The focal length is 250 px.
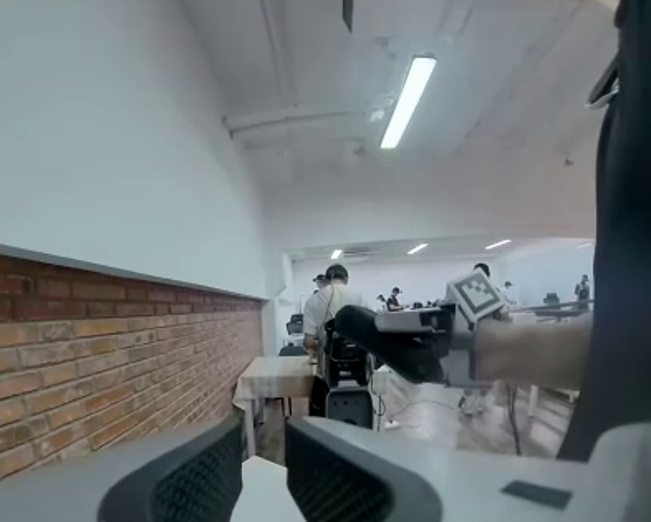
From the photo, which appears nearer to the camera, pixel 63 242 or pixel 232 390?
pixel 63 242

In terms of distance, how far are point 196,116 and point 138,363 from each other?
133.3 cm

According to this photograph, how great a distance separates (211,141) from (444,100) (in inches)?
97.37

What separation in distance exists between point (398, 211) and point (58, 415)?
391.0 centimetres

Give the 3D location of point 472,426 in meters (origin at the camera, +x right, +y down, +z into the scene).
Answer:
(1.749, 1.725, 2.388)

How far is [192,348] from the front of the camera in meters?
1.174

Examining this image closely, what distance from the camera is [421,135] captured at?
316.0cm

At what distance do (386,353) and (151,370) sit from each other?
92.2cm

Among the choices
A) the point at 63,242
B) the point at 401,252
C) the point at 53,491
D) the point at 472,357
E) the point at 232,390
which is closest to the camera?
the point at 53,491

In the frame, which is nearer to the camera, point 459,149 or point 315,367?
point 315,367

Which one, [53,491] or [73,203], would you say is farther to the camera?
[73,203]

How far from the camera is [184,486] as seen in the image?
5.2 centimetres

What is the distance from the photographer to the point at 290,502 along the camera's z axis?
0.506 m

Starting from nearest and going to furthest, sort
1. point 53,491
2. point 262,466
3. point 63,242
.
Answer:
point 53,491 < point 63,242 < point 262,466

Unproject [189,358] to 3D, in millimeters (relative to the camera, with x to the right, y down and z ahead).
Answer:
(-696, 510, 1112)

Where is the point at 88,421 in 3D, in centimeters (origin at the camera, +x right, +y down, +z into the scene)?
(-64.2, 44.6, 40.7)

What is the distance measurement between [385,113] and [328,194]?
150.2 centimetres

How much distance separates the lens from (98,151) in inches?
18.74

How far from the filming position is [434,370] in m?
0.337

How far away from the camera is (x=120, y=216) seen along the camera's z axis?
21.99 inches

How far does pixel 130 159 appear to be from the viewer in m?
0.619

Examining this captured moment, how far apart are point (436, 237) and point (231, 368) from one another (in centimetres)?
327.5

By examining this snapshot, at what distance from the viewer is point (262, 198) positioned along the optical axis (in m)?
3.445
